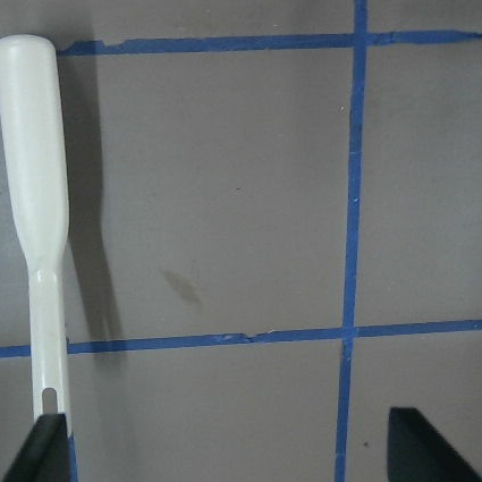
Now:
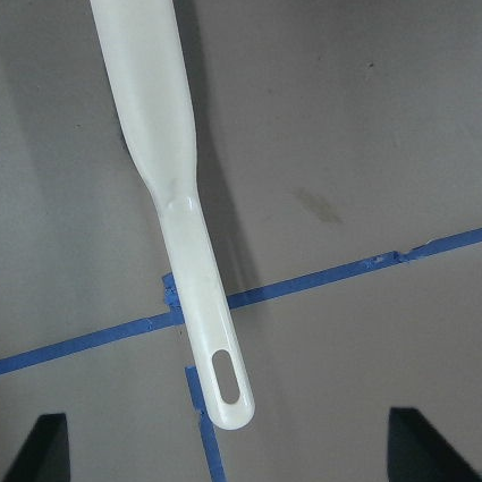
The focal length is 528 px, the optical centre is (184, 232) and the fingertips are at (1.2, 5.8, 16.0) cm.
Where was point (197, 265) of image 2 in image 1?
[47, 323]
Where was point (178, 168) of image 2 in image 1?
[47, 248]
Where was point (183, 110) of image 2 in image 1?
[58, 208]
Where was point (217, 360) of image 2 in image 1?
[46, 394]
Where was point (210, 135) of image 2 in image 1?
[99, 218]
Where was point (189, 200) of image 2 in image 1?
[51, 273]
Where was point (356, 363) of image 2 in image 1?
[198, 416]
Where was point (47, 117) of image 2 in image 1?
out of view
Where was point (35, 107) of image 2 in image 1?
out of view
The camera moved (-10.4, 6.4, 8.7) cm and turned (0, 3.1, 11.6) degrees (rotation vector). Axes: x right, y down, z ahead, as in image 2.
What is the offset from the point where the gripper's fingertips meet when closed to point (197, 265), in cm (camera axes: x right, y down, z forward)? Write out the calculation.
Same point in image 1: (47, 323)
Lens distortion: small
Without the rotation = (47, 323) rotated by (0, -3.1, -11.6) degrees = (38, 353)
Disparity in x = 38 − 197 = -159 px
Pixels from centre = 38 − 184 = -146 px
Depth = (focal length × move right − pixels from centre × move ahead) / disparity = (528 × (-10.4) − (-146) × 8.7) / (-159) = (-5491.2 − (-1270.2)) / (-159) = -4221 / (-159) = 26.5 cm
Right of the camera = (x − centre x) × depth / focal length = (197 − 184) × 26.5 / 528 = 0.7 cm
Down from the camera = (y − centre y) × depth / focal length = (265 − 232) × 26.5 / 528 = 1.7 cm
Offset = (right, down, depth) − fingertips = (0.7, 1.7, 26.5) − (1.2, 5.8, 16.0) = (-0.5, -4.1, 10.5) cm
Between the fingers? no
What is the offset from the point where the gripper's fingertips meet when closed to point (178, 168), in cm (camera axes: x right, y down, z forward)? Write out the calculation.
Same point in image 1: (47, 248)
Lens distortion: small
Without the rotation = (47, 248) rotated by (0, -3.1, -11.6) degrees = (22, 279)
Disparity in x = 22 − 178 = -156 px
Pixels from centre = 22 − 184 = -162 px
Depth = (focal length × move right − pixels from centre × move ahead) / disparity = (528 × (-10.4) − (-162) × 8.7) / (-156) = (-5491.2 − (-1409.4)) / (-156) = -4081.8 / (-156) = 26.2 cm
Right of the camera = (x − centre x) × depth / focal length = (178 − 184) × 26.2 / 528 = -0.3 cm
Down from the camera = (y − centre y) × depth / focal length = (168 − 232) × 26.2 / 528 = -3.2 cm
Offset = (right, down, depth) − fingertips = (-0.3, -3.2, 26.2) − (1.2, 5.8, 16.0) = (-1.5, -9.0, 10.2) cm
Between the fingers? no
